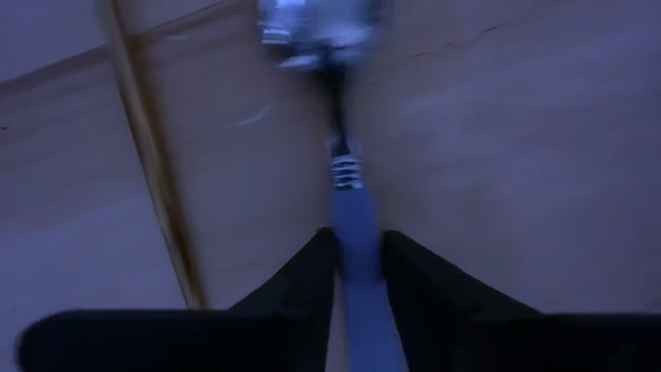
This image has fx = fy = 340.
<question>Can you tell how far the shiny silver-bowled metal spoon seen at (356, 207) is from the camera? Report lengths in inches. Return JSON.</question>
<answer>{"answer_in": 3.6}</answer>
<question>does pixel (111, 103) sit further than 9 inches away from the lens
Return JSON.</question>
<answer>{"answer": false}</answer>
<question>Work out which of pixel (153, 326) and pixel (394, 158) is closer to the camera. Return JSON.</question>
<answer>{"answer": "pixel (153, 326)"}</answer>
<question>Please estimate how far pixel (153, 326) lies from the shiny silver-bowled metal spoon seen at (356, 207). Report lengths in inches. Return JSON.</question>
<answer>{"answer_in": 2.5}</answer>
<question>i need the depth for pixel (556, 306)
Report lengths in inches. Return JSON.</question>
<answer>{"answer_in": 4.2}</answer>
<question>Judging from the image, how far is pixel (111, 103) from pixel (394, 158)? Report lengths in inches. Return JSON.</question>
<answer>{"answer_in": 3.3}</answer>
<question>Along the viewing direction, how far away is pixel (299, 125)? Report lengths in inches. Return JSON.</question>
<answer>{"answer_in": 3.8}</answer>
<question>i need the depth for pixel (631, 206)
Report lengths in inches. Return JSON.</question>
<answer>{"answer_in": 3.9}</answer>
